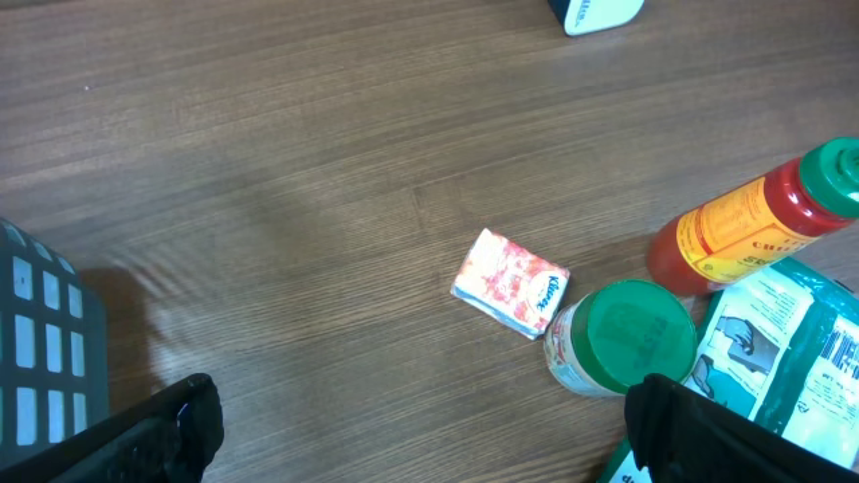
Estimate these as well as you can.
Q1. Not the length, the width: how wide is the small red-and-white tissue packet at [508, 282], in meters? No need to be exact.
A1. 0.07 meters

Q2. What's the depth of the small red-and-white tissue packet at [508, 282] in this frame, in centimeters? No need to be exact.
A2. 32 centimeters

